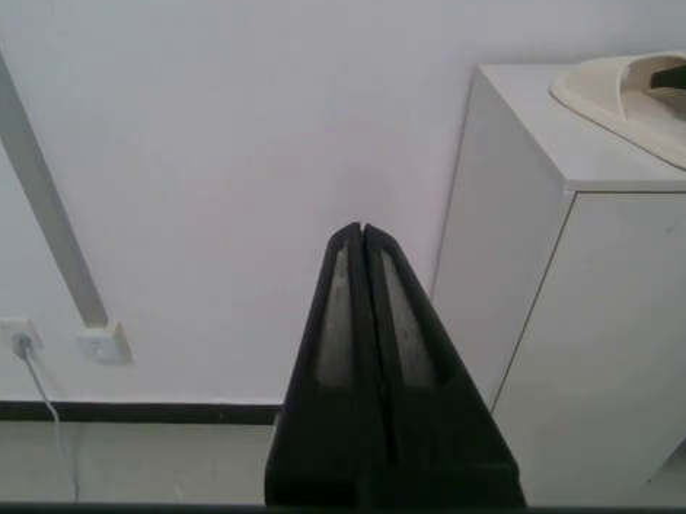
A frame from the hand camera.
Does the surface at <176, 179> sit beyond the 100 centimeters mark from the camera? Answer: No.
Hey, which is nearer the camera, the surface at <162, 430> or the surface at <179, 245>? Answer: The surface at <179, 245>.
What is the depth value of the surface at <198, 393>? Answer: 101.2 centimeters.
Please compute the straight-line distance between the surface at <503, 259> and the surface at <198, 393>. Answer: 75.8 centimeters.
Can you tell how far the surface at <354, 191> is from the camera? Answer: 70.5 centimeters.
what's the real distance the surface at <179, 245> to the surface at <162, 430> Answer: 52.9 centimeters.
